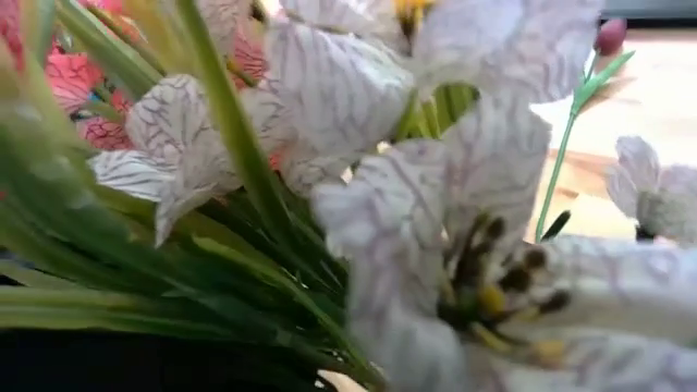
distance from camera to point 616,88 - 43 cm
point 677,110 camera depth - 38 cm
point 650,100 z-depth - 40 cm
